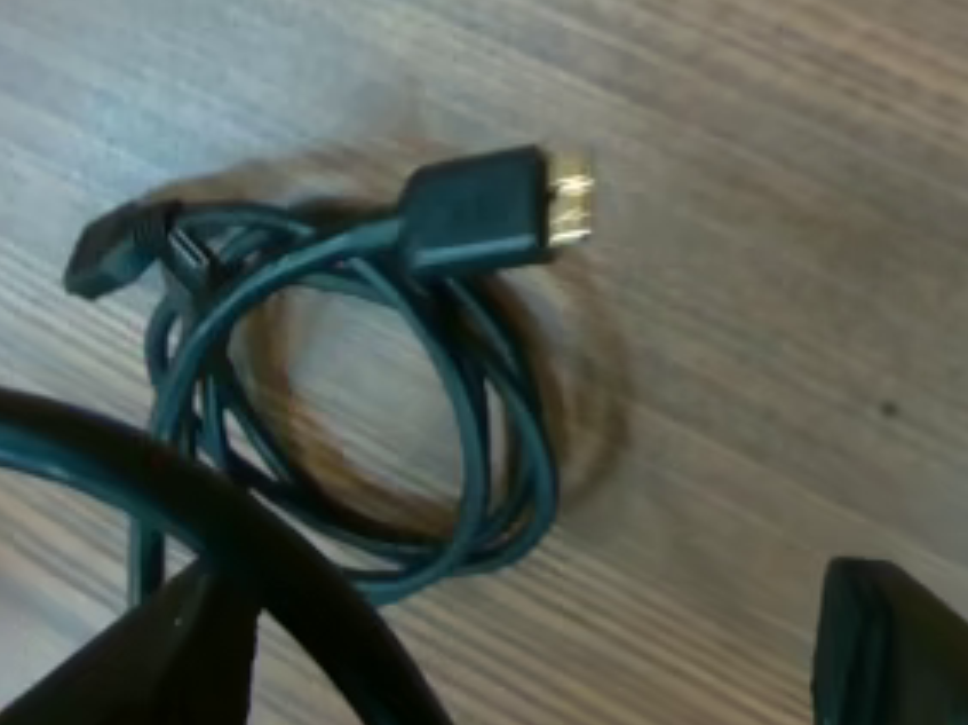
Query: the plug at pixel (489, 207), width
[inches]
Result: 0.9 inches
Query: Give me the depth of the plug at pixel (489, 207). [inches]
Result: 9.0 inches
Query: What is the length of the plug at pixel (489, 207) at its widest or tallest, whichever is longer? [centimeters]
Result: 4.1 centimeters
